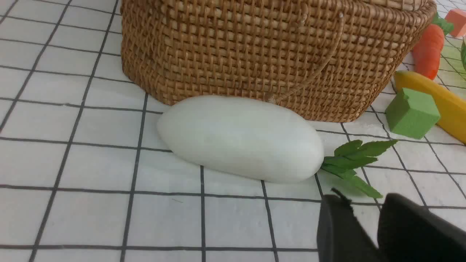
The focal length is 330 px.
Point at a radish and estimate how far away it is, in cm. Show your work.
Position in the image: (240, 138)
Opposite edges: (159, 118), (324, 154)
Size in pixels = sqrt((324 - 159)^2 + (154 - 118)^2) = 169 px
Physical size: about 12.6 cm
Depth = focal length * physical size / size in pixels = 330 * 12.6 / 169 = 24.6 cm
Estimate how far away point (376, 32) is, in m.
0.254
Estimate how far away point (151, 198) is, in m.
0.220
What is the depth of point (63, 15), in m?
0.343
